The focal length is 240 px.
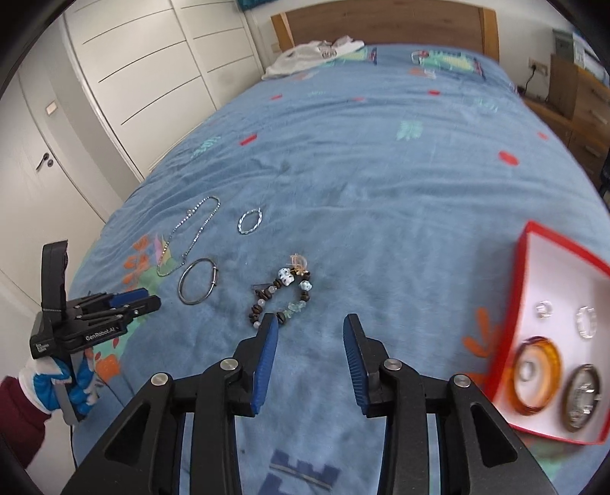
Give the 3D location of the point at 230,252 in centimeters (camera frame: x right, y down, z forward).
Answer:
(-10.4, -0.9, 29.5)

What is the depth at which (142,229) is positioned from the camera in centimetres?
40.3

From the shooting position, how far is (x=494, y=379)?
0.130 metres

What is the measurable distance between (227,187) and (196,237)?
0.105 meters

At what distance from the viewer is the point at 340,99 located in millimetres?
535

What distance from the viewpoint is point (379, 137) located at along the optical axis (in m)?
0.368

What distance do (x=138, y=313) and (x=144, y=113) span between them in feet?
4.026

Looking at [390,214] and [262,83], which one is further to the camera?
[262,83]

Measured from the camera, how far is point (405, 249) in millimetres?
227

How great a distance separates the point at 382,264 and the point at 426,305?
5.9 centimetres

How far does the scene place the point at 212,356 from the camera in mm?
221

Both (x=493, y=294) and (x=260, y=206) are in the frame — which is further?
(x=260, y=206)

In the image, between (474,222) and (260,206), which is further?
(260,206)

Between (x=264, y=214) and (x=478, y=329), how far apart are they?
0.942 feet

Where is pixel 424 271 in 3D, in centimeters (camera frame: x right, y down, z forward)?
(11.0, 1.1, 20.9)

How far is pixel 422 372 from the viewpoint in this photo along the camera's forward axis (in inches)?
6.28

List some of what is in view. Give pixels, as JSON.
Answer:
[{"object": "beaded bracelet", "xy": [284, 295]}, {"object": "red box", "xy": [534, 274]}, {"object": "amber bangle", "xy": [536, 375]}]

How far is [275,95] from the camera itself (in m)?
0.734
